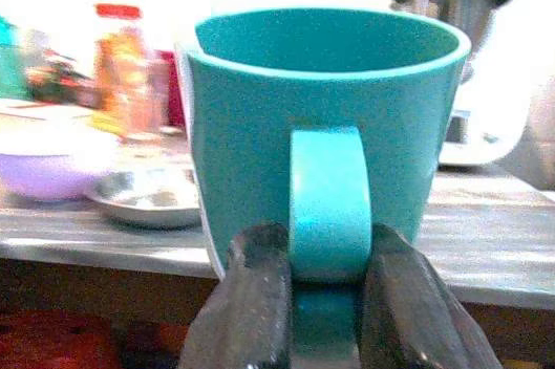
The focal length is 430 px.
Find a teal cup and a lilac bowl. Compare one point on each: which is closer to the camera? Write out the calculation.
Teal cup: pixel (318, 107), depth ≈ 8.5 cm
Lilac bowl: pixel (45, 165), depth ≈ 43.5 cm
Compare the depths: 8.5 < 43.5
Closer: teal cup
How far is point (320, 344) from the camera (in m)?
0.091
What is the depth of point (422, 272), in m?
0.073
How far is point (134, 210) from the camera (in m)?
0.399
